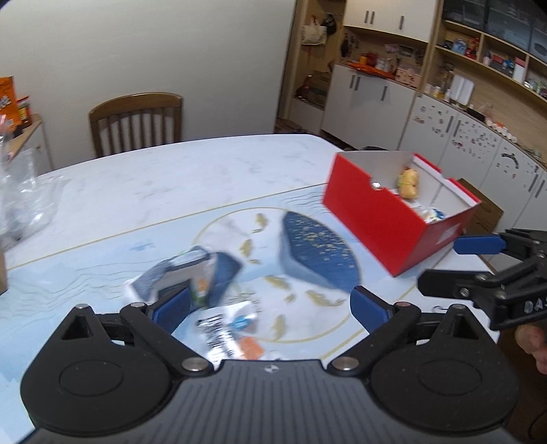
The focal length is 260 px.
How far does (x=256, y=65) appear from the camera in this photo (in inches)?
46.36

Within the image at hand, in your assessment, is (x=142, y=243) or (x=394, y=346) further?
(x=142, y=243)

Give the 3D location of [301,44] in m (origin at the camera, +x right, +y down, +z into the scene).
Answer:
(0.371, -2.271, 2.570)

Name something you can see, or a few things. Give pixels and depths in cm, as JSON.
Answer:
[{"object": "flat printed packet", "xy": [232, 328], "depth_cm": 25.3}, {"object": "yellow toy", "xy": [409, 181], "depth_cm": 53.6}, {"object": "red box", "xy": [376, 219], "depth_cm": 37.5}]

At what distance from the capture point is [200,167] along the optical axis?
1.743ft

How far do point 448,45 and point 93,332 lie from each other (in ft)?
8.48

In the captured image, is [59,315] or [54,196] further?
[54,196]

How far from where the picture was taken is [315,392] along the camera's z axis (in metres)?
0.05

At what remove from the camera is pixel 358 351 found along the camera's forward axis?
0.212 feet

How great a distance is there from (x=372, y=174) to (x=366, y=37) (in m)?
2.70

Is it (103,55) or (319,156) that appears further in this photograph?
(103,55)

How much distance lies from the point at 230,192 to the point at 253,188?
0.05m

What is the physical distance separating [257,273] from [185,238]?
12.1 centimetres

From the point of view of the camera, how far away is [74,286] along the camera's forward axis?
0.26m

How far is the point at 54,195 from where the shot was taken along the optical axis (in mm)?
387

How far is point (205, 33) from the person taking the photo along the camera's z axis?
92.3 cm

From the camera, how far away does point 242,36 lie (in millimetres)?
1023

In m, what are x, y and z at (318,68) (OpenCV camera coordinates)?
(0.570, -1.923, 2.637)
